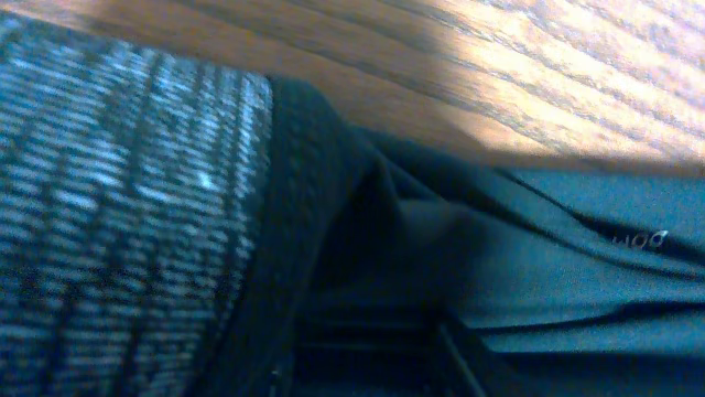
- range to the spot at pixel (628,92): 12.1 cm.
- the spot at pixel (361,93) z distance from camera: 9.9 cm.
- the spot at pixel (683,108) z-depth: 12.7 cm.
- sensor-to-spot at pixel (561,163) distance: 11.7 cm.
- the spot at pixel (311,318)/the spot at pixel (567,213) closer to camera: The spot at pixel (311,318).
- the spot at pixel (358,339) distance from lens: 10.4 cm.
